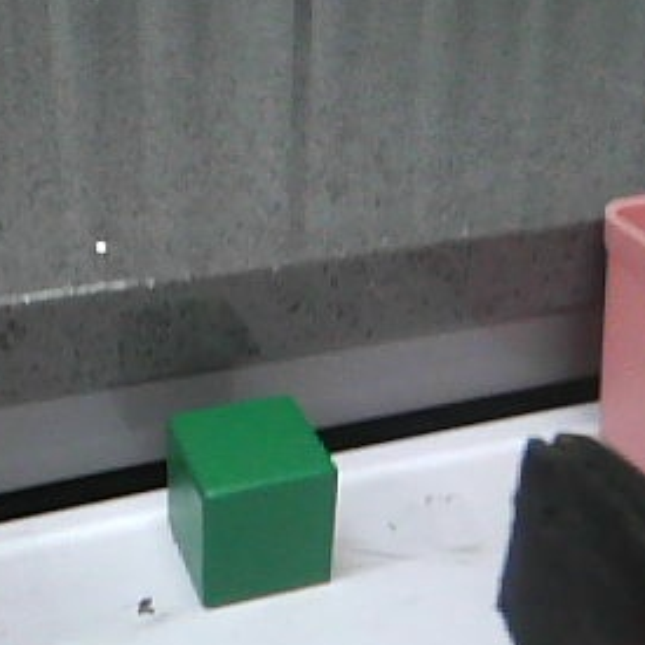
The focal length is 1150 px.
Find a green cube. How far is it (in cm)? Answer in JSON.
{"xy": [252, 500], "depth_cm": 38.1}
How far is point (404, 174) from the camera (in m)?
0.503
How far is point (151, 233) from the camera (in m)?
0.447
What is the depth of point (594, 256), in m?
0.471
